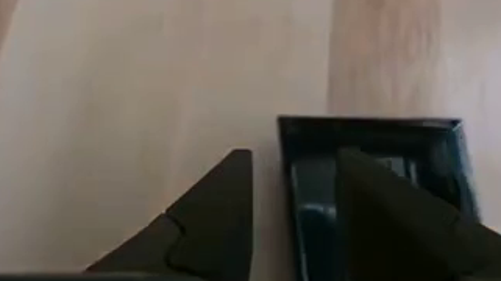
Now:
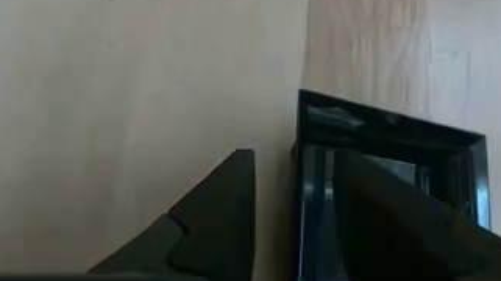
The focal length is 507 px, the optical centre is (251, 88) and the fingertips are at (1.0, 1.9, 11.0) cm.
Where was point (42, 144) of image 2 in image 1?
[101, 160]
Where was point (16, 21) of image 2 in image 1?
[80, 57]
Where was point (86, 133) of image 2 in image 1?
[137, 151]
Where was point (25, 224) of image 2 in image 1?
[85, 226]
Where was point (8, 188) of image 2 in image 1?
[72, 197]
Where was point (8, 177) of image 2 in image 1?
[72, 188]
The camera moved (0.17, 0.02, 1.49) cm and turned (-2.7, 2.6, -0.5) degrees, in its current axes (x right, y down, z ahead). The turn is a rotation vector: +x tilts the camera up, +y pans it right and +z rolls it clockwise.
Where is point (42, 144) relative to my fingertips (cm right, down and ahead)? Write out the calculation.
Match in image 1: (101, 160)
Lens distortion: small
Without the rotation = (101, 160) rotated by (2.7, -2.6, 0.5) degrees = (76, 135)
Disparity in x = 76 - 42 = 34 px
Pixels from centre = 76 - 251 = -175 px
Depth = (focal length · move right - pixels from centre · move ahead) / disparity = (507 · 0.17 - (-175) · 1.49) / 34 = (86.19 - (-260.75)) / 34 = 346.94 / 34 = 10.2 cm
Right of the camera = (x - centre x) · depth / focal length = (42 - 251) · 10.2 / 507 = -4.2 cm
Down from the camera = (y - centre y) · depth / focal length = (144 - 88) · 10.2 / 507 = 1.1 cm
From the fingertips = (right, down, depth) - fingertips = (-4.2, 1.1, 10.2) - (1.0, 1.9, 11.0) = (-5.2, -0.8, -0.8) cm
If I closed now, would that point be between the fingertips? no
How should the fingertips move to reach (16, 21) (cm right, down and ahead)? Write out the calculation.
Match in image 1: (80, 57)
Lens distortion: small
Without the rotation = (80, 57) rotated by (2.7, -2.6, 0.5) degrees = (54, 31)
Disparity in x = 54 - 16 = 38 px
Pixels from centre = 54 - 251 = -197 px
Depth = (focal length · move right - pixels from centre · move ahead) / disparity = (507 · 0.17 - (-197) · 1.49) / 38 = (86.19 - (-293.53)) / 38 = 379.72 / 38 = 10.0 cm
Right of the camera = (x - centre x) · depth / focal length = (16 - 251) · 10.0 / 507 = -4.6 cm
Down from the camera = (y - centre y) · depth / focal length = (21 - 88) · 10.0 / 507 = -1.3 cm
From the fingertips = (right, down, depth) - fingertips = (-4.6, -1.3, 10.0) - (1.0, 1.9, 11.0) = (-5.6, -3.2, -1.0) cm
If I closed now, would that point be between the fingertips? no
